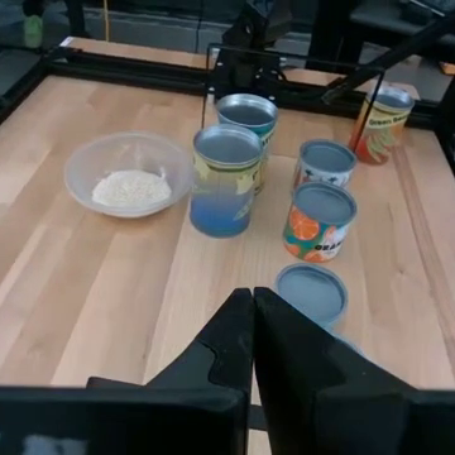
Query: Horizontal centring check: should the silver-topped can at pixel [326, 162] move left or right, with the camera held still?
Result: left
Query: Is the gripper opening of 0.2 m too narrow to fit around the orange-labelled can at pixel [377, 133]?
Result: no
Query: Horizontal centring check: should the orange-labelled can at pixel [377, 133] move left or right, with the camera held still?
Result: left
